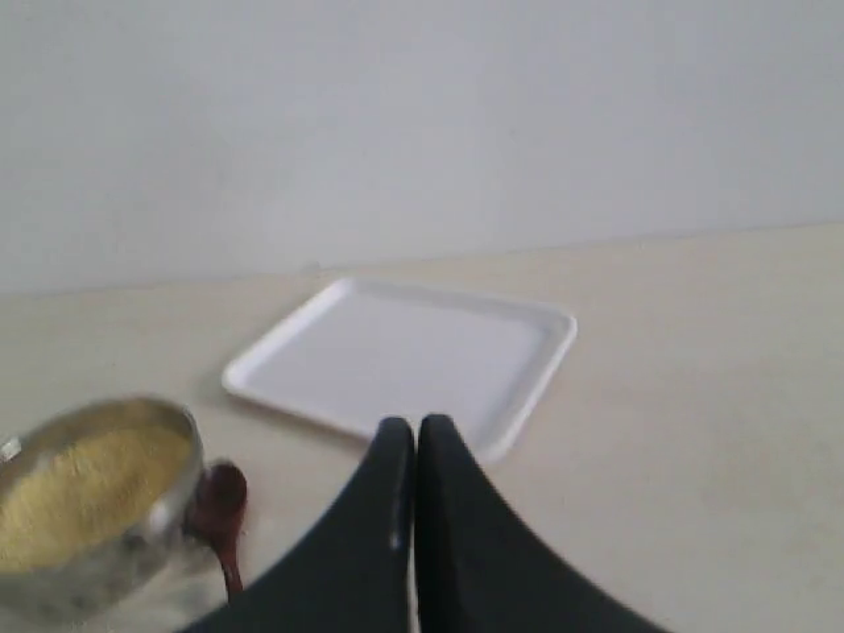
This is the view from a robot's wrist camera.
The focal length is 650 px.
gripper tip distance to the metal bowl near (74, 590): 0.296 m
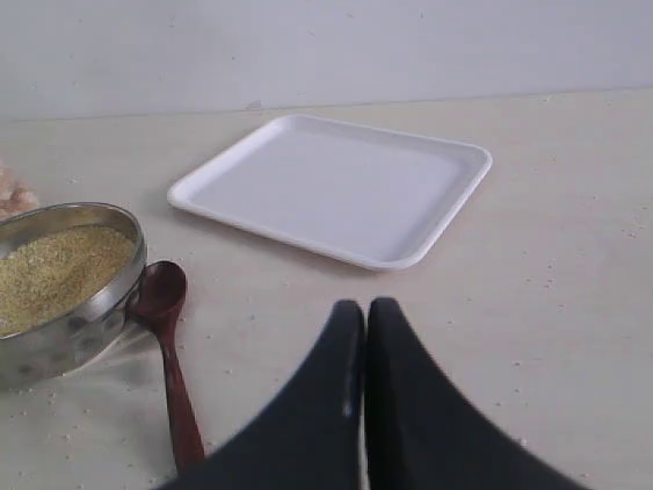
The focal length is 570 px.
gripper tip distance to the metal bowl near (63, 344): 0.283 m
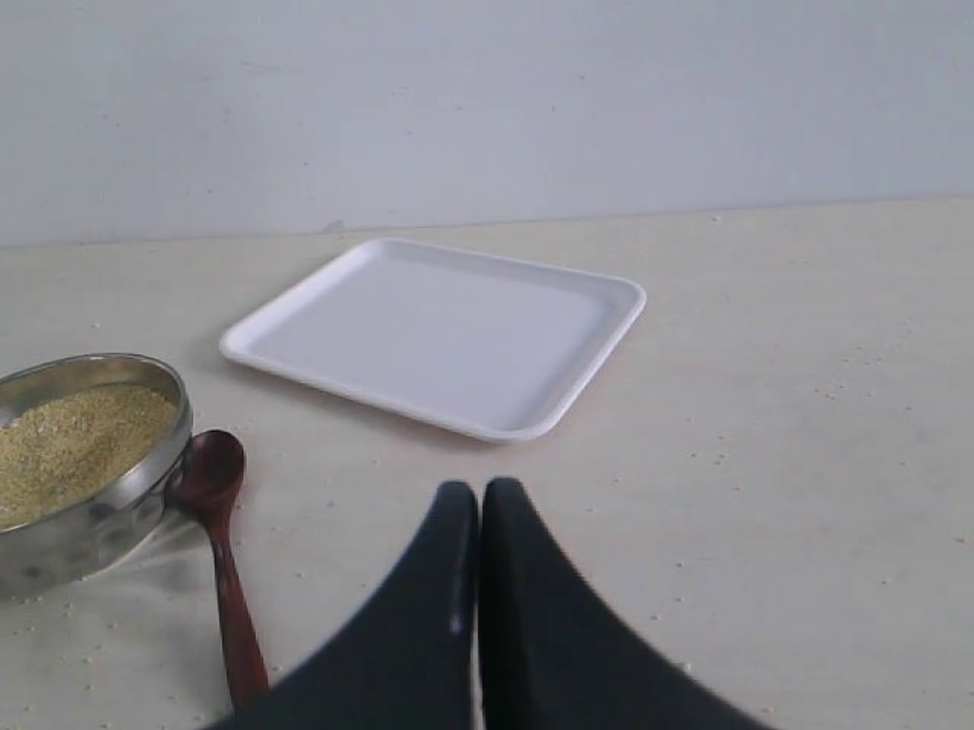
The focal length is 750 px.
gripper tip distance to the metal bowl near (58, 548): 0.278 m
